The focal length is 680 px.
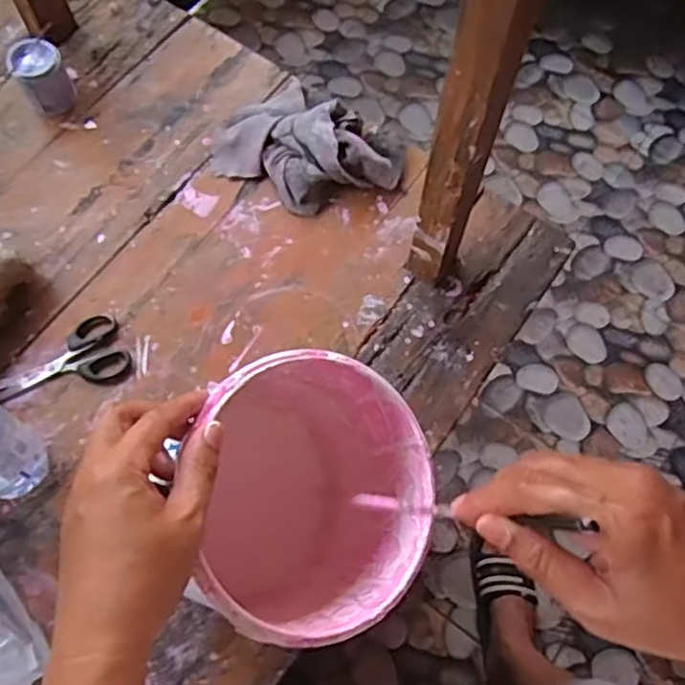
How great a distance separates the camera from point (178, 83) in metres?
0.817

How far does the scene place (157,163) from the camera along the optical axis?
776mm

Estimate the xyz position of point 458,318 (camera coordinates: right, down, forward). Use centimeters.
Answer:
(12.1, -2.5, 71.0)

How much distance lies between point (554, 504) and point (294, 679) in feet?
3.472

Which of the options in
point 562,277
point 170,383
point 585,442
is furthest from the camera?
point 562,277

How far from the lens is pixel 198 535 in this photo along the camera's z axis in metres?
0.355

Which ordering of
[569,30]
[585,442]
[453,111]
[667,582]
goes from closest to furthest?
1. [667,582]
2. [453,111]
3. [585,442]
4. [569,30]

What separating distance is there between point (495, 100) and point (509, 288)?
0.275 meters

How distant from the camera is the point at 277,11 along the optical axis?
1.845 metres

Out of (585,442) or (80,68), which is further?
(585,442)

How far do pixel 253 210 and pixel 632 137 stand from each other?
1304 millimetres

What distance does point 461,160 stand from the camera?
1.746 feet

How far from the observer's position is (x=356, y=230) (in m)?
0.752

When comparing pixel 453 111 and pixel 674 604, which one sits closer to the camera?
pixel 674 604

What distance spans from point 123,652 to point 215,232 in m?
0.509

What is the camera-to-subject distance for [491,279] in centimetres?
72.9

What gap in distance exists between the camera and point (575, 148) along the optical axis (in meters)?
1.695

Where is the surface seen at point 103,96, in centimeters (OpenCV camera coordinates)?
(-28.3, -29.3, 80.8)

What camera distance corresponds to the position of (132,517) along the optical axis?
33.4 cm

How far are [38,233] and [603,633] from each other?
2.206 ft

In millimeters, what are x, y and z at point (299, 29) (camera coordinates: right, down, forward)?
(-115, -847, 1839)

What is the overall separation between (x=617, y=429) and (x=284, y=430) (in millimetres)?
1019
